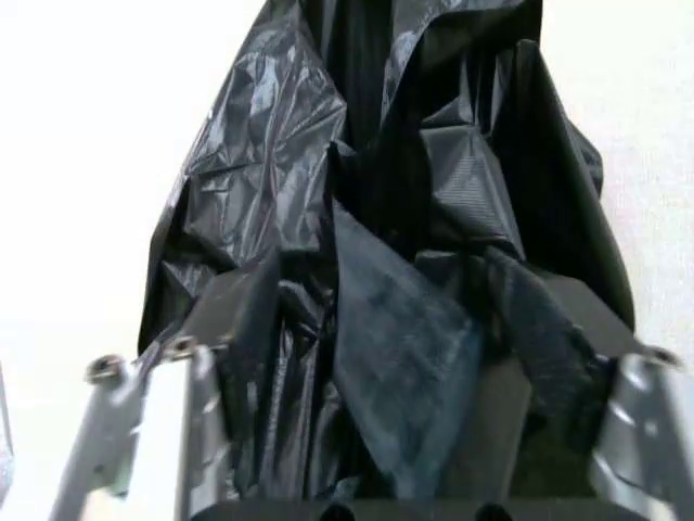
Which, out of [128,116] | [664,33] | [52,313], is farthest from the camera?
[52,313]

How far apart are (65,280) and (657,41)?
558 millimetres

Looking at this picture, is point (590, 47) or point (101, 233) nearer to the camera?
point (590, 47)

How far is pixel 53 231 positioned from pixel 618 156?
540mm

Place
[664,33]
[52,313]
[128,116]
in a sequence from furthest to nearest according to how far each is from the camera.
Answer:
[52,313] → [128,116] → [664,33]

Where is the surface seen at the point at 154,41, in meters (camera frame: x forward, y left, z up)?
(0.316, 0.173, 0.150)

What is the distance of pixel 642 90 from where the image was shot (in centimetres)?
20.5

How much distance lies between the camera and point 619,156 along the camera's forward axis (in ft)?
0.700

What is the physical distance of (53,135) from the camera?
38.1cm

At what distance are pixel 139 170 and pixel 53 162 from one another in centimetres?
13.1

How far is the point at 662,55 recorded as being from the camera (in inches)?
7.85

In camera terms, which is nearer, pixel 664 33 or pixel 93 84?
pixel 664 33

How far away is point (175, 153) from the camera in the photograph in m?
0.324

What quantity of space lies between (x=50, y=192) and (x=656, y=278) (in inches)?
22.07

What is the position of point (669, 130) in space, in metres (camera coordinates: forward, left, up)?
(0.202, -0.189, 0.057)

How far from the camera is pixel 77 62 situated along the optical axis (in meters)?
0.354

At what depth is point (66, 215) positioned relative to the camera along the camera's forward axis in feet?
1.282

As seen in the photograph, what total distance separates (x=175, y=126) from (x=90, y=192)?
0.133m

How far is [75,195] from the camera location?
0.382 m

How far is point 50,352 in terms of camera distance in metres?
0.434

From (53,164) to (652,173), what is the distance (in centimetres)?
54.0

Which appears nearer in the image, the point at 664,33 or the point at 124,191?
the point at 664,33

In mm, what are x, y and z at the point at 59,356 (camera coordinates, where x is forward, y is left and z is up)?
(429, 353, -87)
